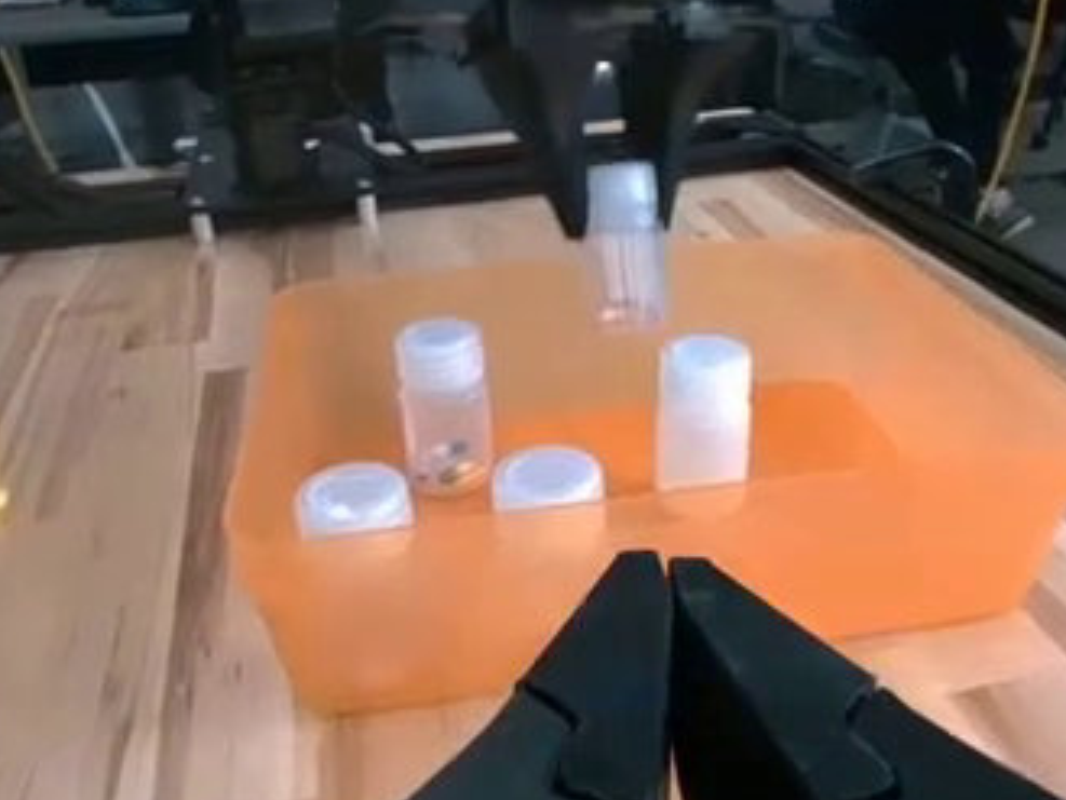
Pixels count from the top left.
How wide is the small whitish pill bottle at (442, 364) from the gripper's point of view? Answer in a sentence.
A grasp on the small whitish pill bottle at (442, 364) requires a jaw opening of about 0.030 metres.
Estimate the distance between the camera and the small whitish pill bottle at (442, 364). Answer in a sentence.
The estimated depth of the small whitish pill bottle at (442, 364) from the camera is 0.366 metres.
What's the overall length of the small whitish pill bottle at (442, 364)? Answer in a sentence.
The longest visible dimension of the small whitish pill bottle at (442, 364) is 0.067 metres.
